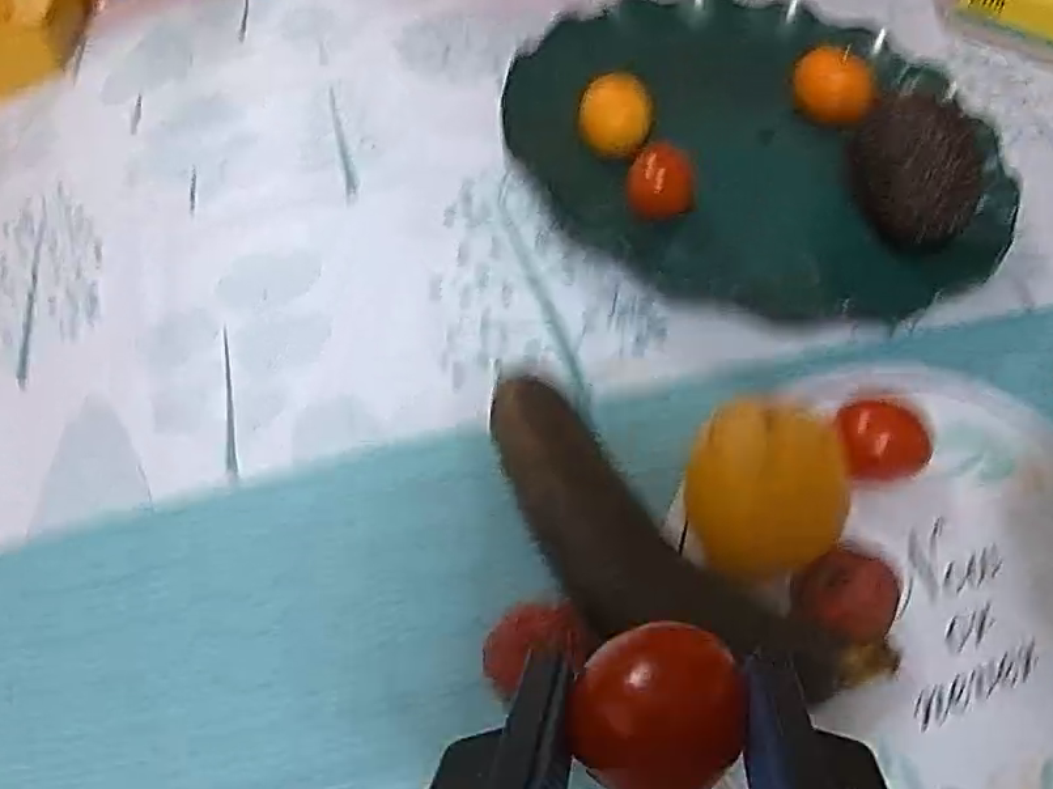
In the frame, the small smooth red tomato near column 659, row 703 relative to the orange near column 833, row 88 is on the left.
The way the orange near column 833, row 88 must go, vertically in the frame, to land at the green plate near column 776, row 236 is down.
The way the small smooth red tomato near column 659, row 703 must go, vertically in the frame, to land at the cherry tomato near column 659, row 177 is up.
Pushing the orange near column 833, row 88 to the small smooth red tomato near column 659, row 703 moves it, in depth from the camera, closer
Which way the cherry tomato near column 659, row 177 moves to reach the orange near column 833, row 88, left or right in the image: right.
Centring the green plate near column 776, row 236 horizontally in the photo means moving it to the left.
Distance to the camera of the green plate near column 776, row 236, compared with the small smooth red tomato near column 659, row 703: farther.
